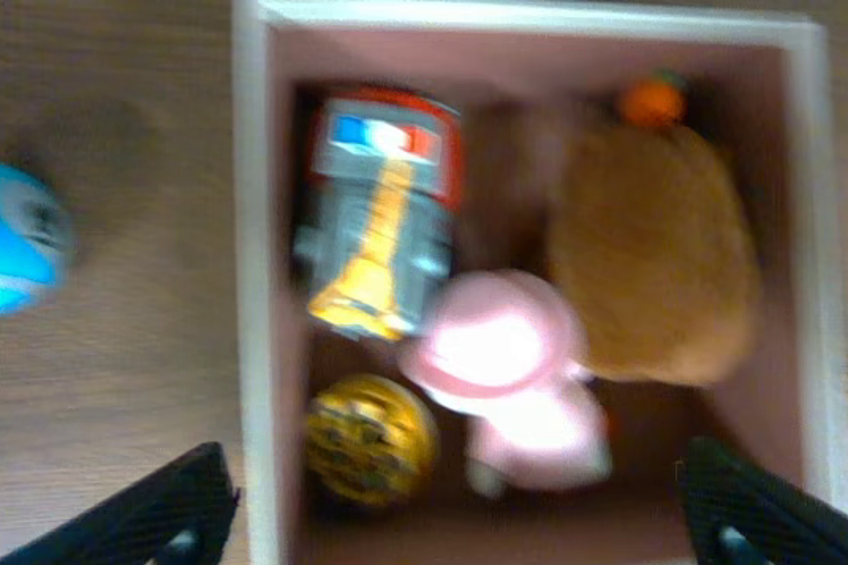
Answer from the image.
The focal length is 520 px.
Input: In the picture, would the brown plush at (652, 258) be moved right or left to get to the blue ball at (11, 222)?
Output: left
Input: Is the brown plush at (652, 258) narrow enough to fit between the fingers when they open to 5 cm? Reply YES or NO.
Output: NO.
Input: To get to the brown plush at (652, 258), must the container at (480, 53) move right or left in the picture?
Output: right
